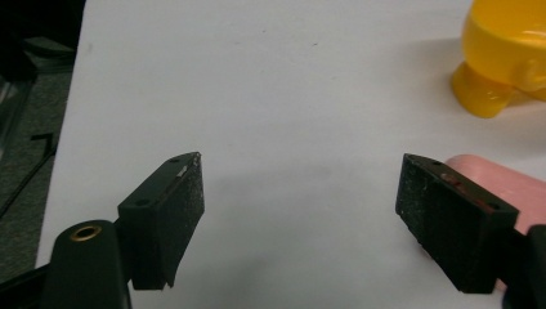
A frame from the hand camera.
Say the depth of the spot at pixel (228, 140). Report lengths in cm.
16.9 cm
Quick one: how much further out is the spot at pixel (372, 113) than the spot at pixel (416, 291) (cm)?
5.9 cm
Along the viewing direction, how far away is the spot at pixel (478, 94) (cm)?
18.4 cm
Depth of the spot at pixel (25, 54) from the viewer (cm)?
107.9 cm
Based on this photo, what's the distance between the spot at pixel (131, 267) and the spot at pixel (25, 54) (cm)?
143.7 cm
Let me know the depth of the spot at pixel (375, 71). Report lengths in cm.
21.1 cm
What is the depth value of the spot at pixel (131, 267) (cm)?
6.7 cm
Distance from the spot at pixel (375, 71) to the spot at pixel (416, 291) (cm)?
15.1 cm
